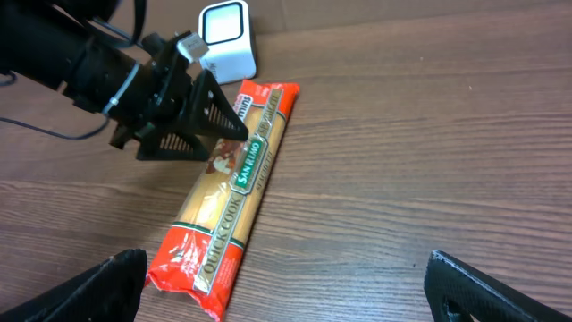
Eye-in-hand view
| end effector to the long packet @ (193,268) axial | 5.0 inches. |
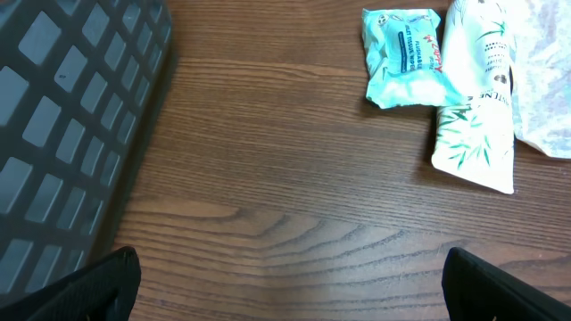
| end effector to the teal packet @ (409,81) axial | 7.2 inches. |
